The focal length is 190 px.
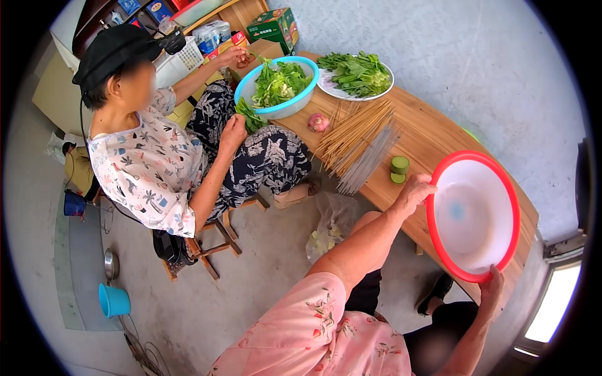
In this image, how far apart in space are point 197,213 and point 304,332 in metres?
0.408

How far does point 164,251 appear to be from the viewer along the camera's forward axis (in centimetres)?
65.9

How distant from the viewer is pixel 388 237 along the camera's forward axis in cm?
32.4

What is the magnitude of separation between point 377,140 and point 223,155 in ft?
1.639

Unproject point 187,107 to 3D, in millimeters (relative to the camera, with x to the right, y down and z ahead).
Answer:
(-626, -453, 905)

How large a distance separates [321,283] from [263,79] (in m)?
0.813

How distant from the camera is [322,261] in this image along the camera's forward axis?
12.22 inches

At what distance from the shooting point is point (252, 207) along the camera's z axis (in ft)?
3.238

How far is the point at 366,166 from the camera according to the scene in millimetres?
597

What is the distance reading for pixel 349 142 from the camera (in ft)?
2.072

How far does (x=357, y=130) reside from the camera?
2.099 ft

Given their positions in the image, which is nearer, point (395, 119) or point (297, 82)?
point (395, 119)

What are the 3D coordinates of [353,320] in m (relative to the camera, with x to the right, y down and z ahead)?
(0.109, 0.258, 0.296)

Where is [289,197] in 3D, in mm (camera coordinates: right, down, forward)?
(-33, 48, 873)

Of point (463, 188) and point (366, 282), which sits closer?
point (366, 282)

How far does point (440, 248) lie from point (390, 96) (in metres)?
0.607

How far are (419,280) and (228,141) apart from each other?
3.026 ft

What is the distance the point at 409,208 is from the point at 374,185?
0.235 meters

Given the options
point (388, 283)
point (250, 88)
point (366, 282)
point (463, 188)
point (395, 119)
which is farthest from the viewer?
point (250, 88)

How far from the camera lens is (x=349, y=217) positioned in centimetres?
71.2

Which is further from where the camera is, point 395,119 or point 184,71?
point 184,71

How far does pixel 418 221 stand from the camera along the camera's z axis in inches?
19.24

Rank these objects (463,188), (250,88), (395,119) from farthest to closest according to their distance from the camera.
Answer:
(250,88), (395,119), (463,188)
